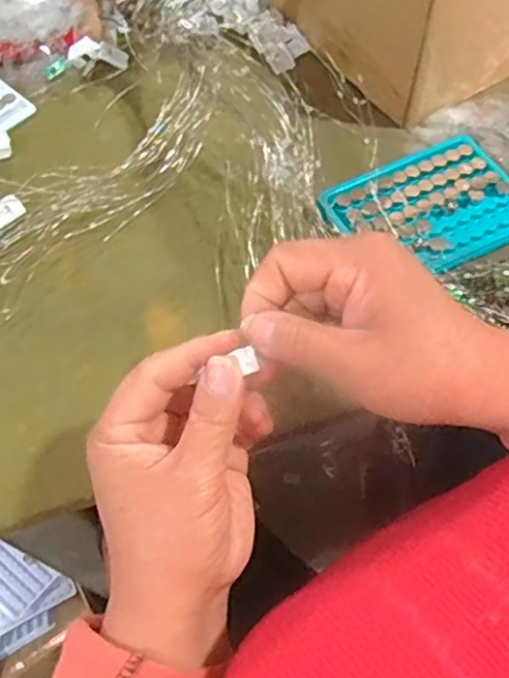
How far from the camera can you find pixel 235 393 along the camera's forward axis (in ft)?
0.944

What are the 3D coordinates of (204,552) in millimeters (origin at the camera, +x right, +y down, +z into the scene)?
(-21, 92, 273)

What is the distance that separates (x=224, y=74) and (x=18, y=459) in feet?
0.969

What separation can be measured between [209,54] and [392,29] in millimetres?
133

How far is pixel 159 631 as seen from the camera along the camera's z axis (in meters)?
0.272

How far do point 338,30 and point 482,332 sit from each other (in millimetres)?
345

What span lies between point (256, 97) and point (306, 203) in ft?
0.274

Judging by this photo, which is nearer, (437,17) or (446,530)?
(446,530)

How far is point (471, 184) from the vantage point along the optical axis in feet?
1.521

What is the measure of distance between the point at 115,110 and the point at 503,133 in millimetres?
317

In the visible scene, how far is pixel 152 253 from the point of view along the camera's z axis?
0.469 m

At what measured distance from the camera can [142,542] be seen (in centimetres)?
27.6

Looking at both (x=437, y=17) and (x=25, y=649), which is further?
(x=25, y=649)

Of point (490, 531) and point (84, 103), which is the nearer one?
point (490, 531)

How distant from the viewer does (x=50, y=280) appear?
45.5cm

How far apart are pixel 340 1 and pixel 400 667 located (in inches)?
18.57

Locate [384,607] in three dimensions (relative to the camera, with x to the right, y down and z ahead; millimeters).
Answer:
(48, 100, 237)

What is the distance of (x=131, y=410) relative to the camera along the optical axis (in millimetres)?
294

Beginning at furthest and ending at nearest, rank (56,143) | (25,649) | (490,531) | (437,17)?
(25,649) → (56,143) → (437,17) → (490,531)

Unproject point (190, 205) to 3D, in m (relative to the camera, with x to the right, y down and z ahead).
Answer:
(-0.049, -0.101, 0.488)

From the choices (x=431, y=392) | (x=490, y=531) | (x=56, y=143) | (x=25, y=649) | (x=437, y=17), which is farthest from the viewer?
(x=25, y=649)

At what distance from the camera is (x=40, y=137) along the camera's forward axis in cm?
53.3

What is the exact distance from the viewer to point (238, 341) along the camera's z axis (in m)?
0.297
